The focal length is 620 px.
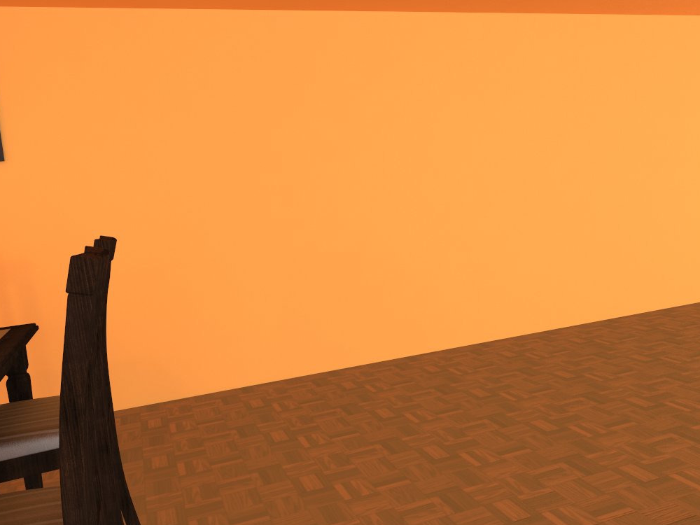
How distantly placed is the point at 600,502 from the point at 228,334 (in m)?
1.77

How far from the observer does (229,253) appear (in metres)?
2.84

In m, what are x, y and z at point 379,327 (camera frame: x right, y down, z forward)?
(0.15, 0.33, 3.12)

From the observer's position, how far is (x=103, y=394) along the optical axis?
1336 mm

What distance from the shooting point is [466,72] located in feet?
10.5

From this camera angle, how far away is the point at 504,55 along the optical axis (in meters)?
3.25

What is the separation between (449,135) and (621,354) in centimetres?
135

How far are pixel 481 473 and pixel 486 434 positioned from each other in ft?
0.97

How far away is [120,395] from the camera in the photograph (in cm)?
273

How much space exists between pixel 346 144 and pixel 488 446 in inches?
62.8

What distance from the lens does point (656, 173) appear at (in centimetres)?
365

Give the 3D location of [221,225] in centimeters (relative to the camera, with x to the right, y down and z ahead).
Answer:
(-58, -17, 282)

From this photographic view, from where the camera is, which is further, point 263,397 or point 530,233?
point 530,233

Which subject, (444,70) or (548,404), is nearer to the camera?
(548,404)

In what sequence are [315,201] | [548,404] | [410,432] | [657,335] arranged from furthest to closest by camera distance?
1. [657,335]
2. [315,201]
3. [548,404]
4. [410,432]

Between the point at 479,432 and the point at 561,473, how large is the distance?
38 centimetres

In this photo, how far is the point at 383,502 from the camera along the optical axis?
1705mm

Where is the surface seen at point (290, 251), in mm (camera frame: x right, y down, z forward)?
(-283, -51, 2939)

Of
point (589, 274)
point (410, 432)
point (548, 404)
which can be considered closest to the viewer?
point (410, 432)

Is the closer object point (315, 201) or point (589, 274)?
point (315, 201)

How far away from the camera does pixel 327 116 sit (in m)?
2.95

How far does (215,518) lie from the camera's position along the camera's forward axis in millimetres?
1702

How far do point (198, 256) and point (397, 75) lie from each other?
1.31 m
